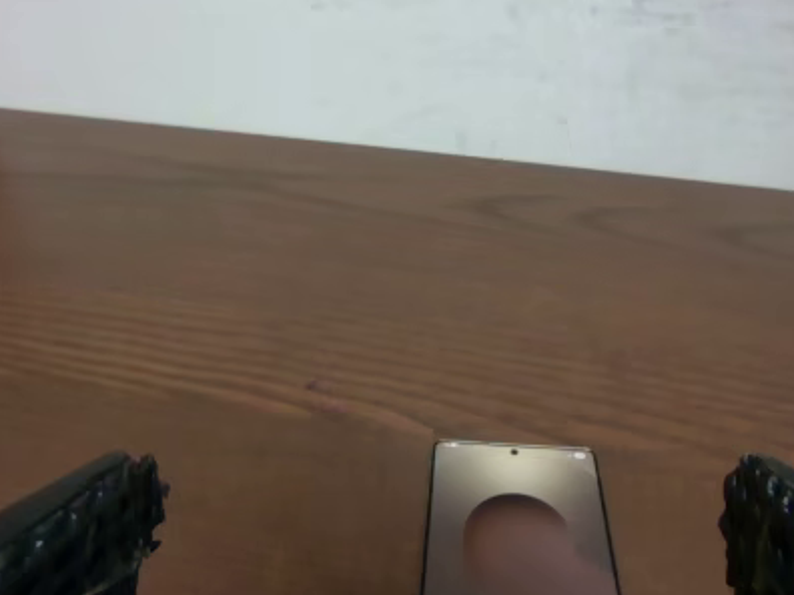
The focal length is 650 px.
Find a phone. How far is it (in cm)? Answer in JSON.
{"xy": [516, 563], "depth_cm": 26.6}
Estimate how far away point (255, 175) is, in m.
0.56
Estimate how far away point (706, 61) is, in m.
0.55
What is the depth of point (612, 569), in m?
0.27
